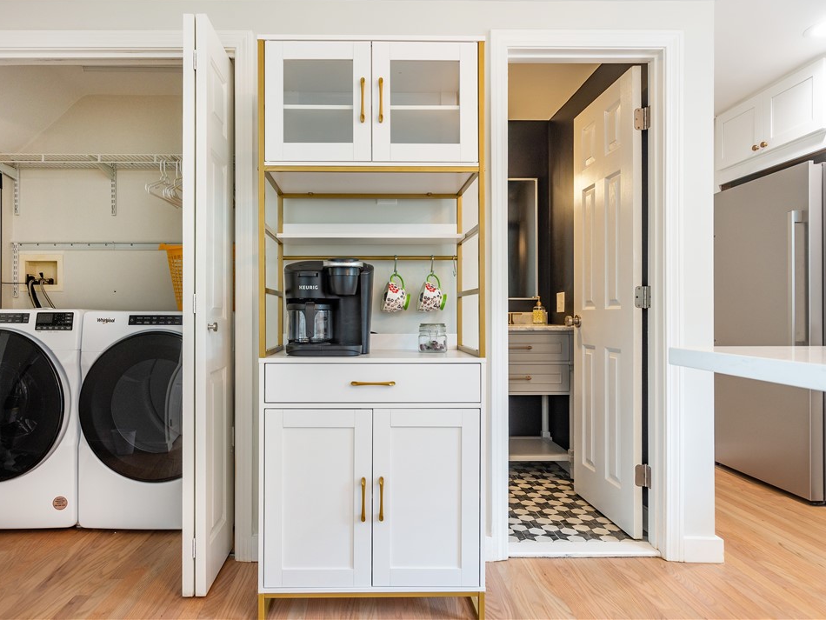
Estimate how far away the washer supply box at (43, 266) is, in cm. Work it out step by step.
Endpoints: (21, 271), (63, 271)
Physical span ≈ 25.4 cm
Span in the image = 63 − 21 = 42 px
Focal length ≈ 520 px
Depth = focal length × physical span / span in the image = 520 × 25.4 / 42 = 314.5 cm
